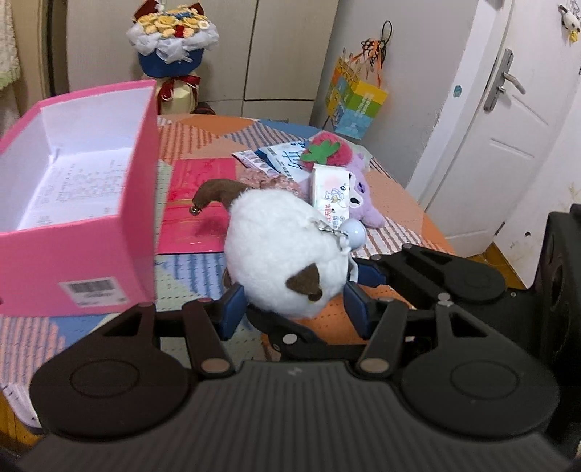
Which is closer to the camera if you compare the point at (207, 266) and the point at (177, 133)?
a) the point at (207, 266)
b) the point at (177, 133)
a) the point at (207, 266)
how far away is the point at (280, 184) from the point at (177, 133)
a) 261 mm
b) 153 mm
a) 261 mm
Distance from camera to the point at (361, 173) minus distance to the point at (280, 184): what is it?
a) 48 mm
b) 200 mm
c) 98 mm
a) 48 mm
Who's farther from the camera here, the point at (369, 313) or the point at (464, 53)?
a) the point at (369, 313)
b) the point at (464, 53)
b) the point at (464, 53)
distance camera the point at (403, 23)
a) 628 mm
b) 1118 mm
a) 628 mm
